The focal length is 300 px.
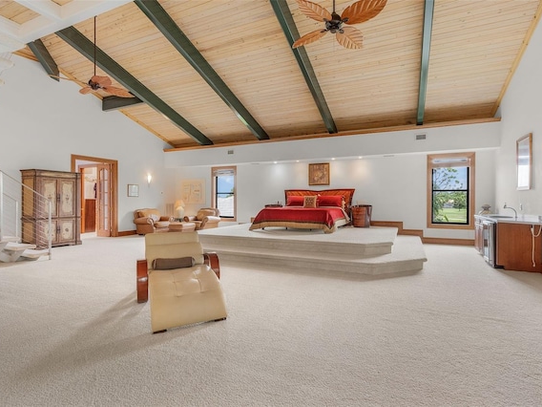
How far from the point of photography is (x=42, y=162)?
7544mm

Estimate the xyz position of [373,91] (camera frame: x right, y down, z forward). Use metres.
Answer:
(2.29, -2.50, 6.60)

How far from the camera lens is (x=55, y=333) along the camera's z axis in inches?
104

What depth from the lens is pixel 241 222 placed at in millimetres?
10073

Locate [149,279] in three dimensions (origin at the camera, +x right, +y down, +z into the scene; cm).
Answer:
(-125, 78, 315)

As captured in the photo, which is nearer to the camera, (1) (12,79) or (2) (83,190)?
(1) (12,79)

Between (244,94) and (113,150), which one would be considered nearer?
(244,94)

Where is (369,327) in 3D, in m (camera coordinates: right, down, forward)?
(0.88, 1.10, 2.63)

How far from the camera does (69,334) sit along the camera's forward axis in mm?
2622

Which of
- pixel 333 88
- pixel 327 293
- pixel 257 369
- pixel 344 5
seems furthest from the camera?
pixel 333 88

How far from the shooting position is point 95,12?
12.3 feet

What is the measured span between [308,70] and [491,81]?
3685 mm

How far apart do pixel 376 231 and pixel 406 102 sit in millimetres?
3047

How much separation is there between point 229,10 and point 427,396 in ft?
19.9

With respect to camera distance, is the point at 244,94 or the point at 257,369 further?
the point at 244,94

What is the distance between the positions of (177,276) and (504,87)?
23.0 ft

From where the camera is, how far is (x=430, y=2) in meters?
4.31

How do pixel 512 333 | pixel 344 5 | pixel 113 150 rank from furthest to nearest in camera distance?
pixel 113 150 → pixel 344 5 → pixel 512 333

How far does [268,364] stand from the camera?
6.83 ft

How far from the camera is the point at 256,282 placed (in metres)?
4.13

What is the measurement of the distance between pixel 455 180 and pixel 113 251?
8.21 metres

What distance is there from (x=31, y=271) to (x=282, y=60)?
590 centimetres

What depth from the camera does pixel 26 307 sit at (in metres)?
3.34
